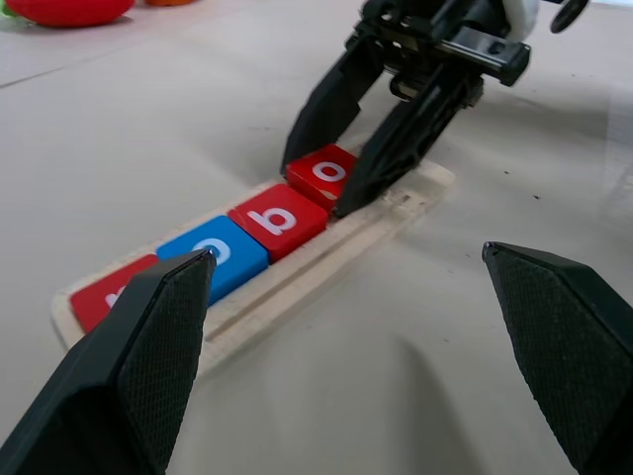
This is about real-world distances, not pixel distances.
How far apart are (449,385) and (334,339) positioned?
38 millimetres

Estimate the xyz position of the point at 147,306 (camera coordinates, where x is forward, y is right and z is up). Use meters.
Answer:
(0.069, -0.030, -0.012)

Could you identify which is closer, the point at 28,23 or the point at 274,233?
the point at 274,233

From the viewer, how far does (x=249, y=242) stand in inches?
5.87

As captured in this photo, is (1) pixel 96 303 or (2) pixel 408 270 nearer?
(1) pixel 96 303

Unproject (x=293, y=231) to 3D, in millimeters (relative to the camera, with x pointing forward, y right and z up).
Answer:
(154, -10, 2)

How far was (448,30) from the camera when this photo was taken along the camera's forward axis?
0.15 metres

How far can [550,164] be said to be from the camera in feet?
0.68

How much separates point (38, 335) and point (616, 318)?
159 mm

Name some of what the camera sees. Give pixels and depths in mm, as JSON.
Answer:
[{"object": "blue block", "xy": [238, 261], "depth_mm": 142}]

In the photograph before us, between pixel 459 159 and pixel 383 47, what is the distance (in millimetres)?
72

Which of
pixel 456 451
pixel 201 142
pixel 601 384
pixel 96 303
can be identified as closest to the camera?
pixel 601 384

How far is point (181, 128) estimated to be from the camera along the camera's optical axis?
8.77 inches

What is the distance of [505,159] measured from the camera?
0.21 metres

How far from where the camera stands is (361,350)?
0.13 meters

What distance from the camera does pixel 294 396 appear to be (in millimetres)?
116

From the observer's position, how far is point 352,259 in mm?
153

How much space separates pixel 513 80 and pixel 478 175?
0.06 meters
